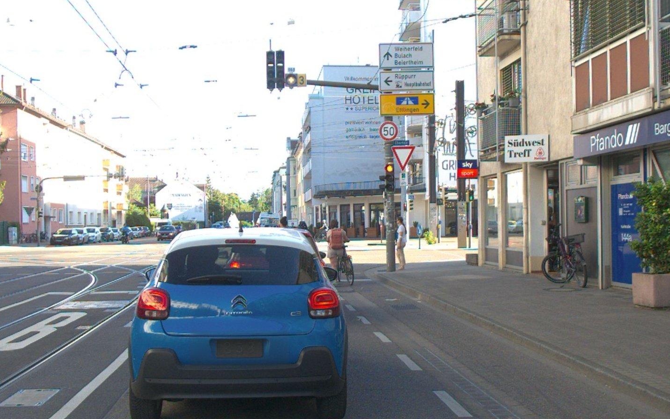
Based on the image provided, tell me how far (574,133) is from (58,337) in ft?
33.4

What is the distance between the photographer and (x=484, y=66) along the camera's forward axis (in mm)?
22885

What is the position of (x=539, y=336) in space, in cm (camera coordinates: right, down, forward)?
(255, 151, 949)

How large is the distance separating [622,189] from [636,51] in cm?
290

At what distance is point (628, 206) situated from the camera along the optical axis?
14240 millimetres

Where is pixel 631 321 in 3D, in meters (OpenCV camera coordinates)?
(3.98, 1.44, 10.24)

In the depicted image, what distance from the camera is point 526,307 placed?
1242cm

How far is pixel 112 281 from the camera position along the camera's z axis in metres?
20.3

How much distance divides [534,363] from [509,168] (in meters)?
12.7

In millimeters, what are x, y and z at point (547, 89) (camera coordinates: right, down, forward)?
(4967, -2671, 17841)

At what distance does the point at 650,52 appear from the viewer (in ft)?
39.5

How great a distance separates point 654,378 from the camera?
688 cm

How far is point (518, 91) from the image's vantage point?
20.0 metres

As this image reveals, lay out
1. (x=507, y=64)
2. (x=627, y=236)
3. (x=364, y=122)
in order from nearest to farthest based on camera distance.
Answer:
(x=627, y=236) < (x=507, y=64) < (x=364, y=122)

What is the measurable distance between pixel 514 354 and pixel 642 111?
535cm

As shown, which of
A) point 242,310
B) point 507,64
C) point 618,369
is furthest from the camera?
point 507,64

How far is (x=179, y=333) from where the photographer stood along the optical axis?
5476mm

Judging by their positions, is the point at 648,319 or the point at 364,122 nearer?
the point at 648,319

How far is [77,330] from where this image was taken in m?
11.0

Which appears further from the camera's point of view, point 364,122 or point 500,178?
point 364,122

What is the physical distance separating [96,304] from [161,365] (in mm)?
9773

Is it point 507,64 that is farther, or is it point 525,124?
point 507,64

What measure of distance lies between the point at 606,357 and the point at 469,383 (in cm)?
155
